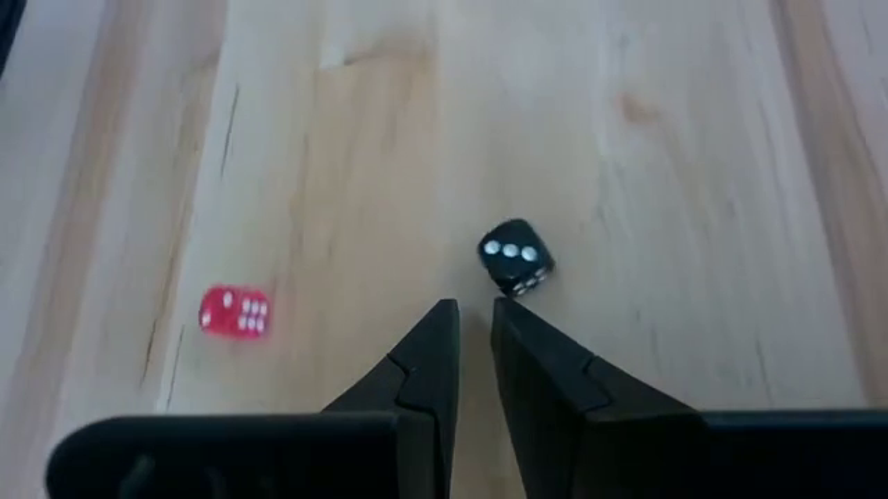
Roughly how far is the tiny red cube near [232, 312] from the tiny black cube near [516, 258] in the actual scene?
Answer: 8.1 centimeters.
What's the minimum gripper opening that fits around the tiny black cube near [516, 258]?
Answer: 1.5 centimeters.
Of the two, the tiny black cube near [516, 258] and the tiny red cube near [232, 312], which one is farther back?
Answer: The tiny red cube.
